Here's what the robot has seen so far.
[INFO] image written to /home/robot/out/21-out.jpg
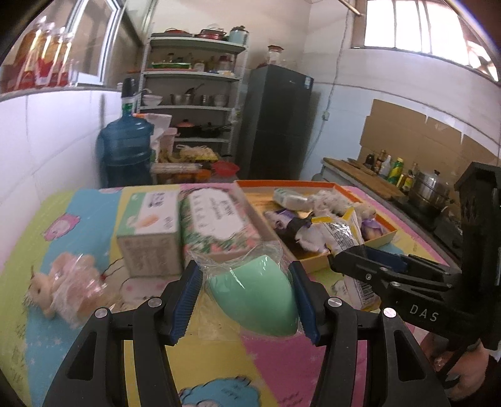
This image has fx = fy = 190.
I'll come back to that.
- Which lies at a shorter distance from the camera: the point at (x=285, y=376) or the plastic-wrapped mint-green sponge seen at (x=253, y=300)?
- The plastic-wrapped mint-green sponge seen at (x=253, y=300)
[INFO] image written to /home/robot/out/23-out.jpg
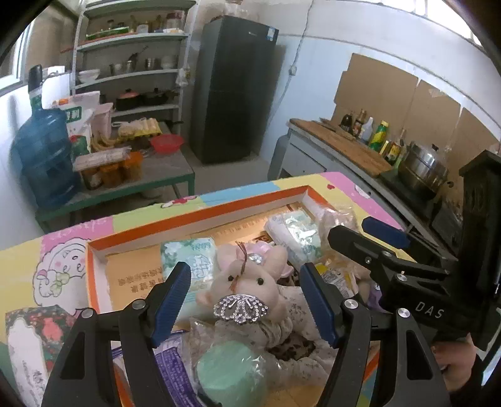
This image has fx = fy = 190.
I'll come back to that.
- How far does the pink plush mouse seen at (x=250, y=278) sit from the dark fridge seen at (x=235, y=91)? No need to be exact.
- ~178 centimetres
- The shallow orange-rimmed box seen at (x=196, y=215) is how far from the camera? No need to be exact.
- ~20 centimetres
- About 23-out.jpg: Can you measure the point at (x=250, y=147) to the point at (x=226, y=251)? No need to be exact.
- ~204 centimetres
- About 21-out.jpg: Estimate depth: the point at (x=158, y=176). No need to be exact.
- ~93 centimetres
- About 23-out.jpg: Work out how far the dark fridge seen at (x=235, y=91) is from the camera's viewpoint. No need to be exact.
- ~148 centimetres
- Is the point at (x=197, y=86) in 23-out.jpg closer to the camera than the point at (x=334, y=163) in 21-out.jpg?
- No
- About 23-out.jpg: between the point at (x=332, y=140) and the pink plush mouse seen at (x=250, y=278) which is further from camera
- The point at (x=332, y=140)
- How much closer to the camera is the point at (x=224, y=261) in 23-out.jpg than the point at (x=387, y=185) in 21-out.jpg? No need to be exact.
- 90 centimetres
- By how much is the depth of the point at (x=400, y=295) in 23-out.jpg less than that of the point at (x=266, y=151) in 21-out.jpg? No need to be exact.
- 191 centimetres
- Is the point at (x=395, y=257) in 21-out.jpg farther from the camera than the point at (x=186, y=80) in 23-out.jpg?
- No
